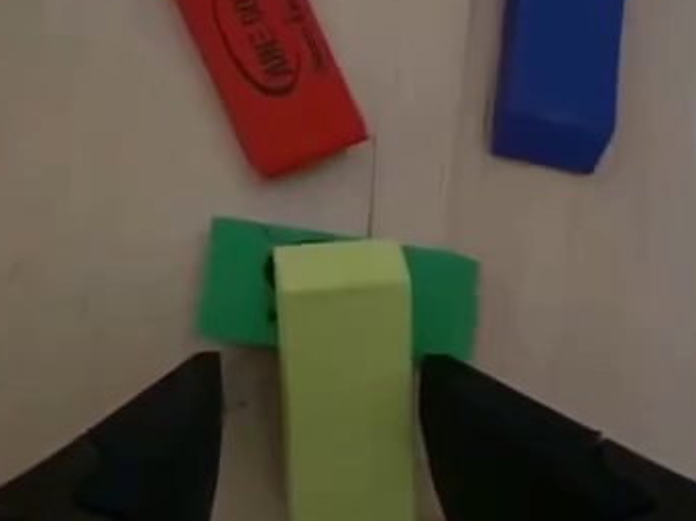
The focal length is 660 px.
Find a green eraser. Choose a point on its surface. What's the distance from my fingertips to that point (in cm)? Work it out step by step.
Where the fingertips would meet: at (334, 392), depth: about 11.0 cm
Green eraser: at (342, 279), depth: about 9.7 cm
Ahead = object depth - fingertip depth = 9.7 - 11.0 = -1.3 cm
Right of the fingertips: about 0.0 cm
Down from the fingertips: about -1.9 cm
Total distance = sqrt(ahead^2 + right^2 + down^2) = sqrt((-1.3)^2 + 0.0^2 + (-1.9)^2) = 2.3 cm
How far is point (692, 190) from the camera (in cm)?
12.5
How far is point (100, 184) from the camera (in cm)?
10.8
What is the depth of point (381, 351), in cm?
9.9
